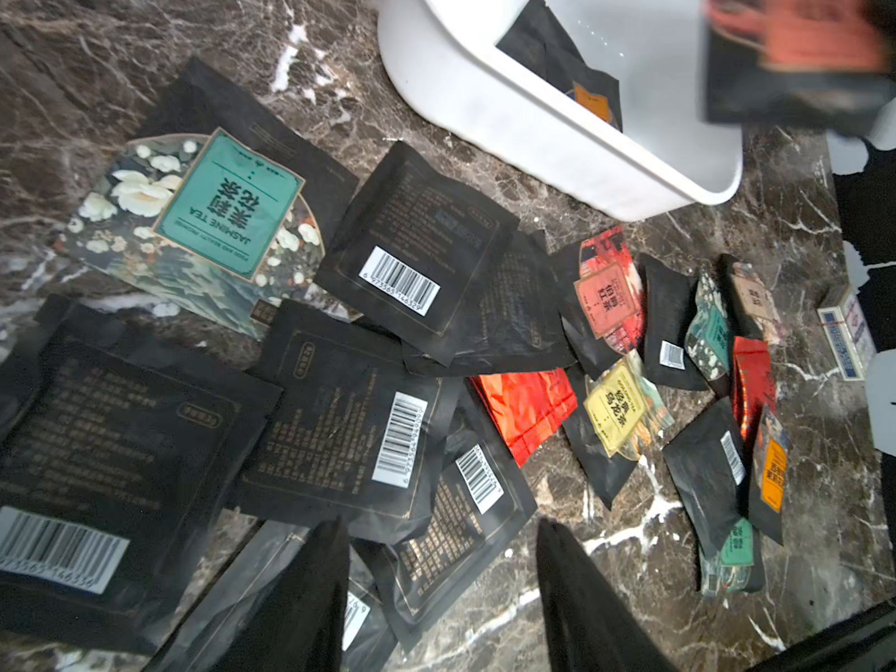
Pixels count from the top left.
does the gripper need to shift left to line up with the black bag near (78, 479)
Yep.

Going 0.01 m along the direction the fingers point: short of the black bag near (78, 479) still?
Yep.

